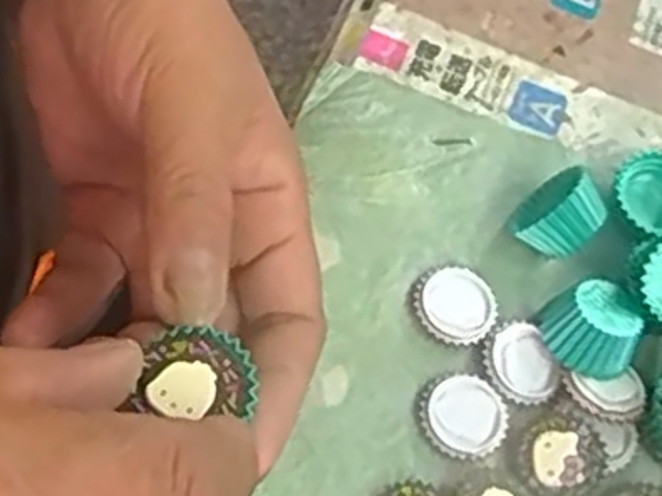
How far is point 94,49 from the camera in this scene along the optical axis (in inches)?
10.74

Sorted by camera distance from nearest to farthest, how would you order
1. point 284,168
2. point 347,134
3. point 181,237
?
point 181,237 < point 284,168 < point 347,134

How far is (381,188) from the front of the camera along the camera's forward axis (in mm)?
363

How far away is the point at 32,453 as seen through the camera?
0.572 ft

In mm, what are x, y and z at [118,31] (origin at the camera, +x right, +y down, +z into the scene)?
(-57, -58, 267)

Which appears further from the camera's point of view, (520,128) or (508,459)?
(520,128)

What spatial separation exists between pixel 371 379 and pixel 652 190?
12.8 centimetres

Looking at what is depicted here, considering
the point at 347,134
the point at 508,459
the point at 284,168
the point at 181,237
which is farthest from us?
the point at 347,134

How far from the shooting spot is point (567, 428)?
327 millimetres

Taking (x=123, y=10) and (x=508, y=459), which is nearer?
(x=123, y=10)

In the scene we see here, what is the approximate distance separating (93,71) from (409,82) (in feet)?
0.47

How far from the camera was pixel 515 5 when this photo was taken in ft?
1.34

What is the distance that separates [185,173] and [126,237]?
0.195ft

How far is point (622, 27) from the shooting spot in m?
0.41

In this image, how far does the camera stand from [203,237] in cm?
25.4

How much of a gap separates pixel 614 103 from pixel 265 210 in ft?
0.58

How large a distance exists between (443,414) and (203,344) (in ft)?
0.36

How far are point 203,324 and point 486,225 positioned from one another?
0.492ft

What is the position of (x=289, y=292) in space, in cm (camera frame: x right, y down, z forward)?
(-1.2, 1.2, 28.3)

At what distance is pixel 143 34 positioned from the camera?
26.4 cm

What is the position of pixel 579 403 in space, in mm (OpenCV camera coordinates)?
(79, 49, 333)

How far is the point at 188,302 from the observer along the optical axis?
0.25 metres

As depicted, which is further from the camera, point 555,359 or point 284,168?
point 555,359
